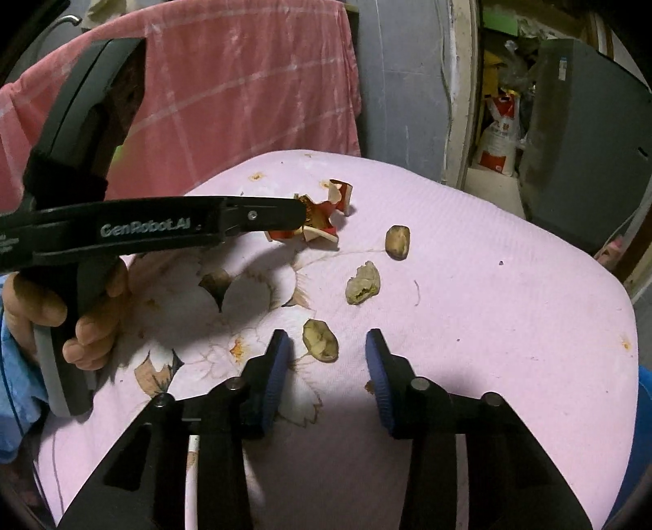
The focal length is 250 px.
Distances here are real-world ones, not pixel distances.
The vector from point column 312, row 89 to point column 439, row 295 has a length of 39 centimetres.
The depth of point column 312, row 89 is 34 centimetres.
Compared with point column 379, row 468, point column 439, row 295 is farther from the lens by 5 centimetres.
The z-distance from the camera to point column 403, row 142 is 54 centimetres.
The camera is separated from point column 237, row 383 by 8 centimetres.
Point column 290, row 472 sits 7 centimetres from the camera.
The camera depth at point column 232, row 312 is 13 centimetres.
